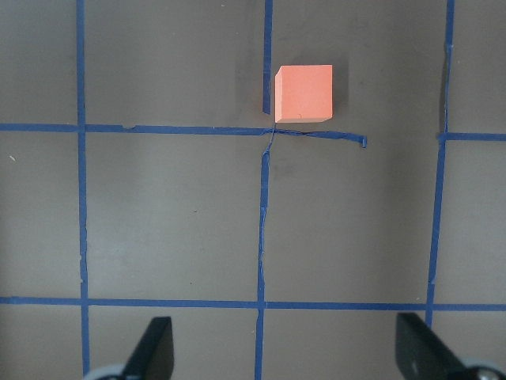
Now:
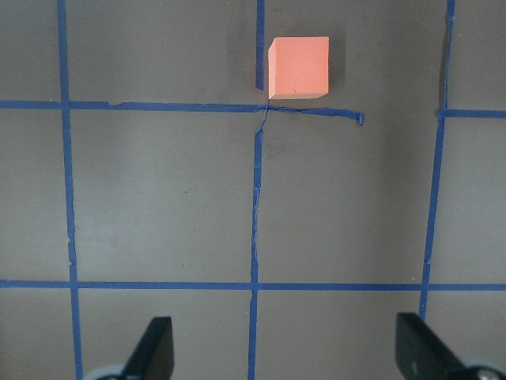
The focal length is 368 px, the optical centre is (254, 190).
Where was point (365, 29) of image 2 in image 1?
[367, 57]
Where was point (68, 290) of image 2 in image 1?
[78, 307]
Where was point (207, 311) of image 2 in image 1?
[214, 329]
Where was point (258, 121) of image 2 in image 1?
[265, 144]
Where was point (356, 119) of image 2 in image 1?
[360, 141]
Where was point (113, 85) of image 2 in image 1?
[127, 110]
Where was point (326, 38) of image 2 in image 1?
[330, 66]
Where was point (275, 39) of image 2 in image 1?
[282, 67]
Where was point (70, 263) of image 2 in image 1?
[82, 280]
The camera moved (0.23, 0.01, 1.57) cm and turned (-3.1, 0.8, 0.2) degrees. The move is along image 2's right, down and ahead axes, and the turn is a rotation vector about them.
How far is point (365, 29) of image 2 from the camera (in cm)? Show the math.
In image 1: (367, 57)
Lens distortion: small
With the camera's turn undone = (367, 57) rotated by (3.1, -0.8, -0.2) degrees = (363, 34)
Shift in y = 34 - 29 = 5 px, too small to triangulate
Depth by eye ≈ 45.8 cm
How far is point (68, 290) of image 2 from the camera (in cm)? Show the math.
In image 1: (78, 307)
Lens distortion: small
With the camera's turn undone = (78, 307) rotated by (3.1, -0.8, -0.2) degrees = (75, 287)
Shift in x = 75 - 68 = 7 px, too small to triangulate
Depth by eye ≈ 49.8 cm
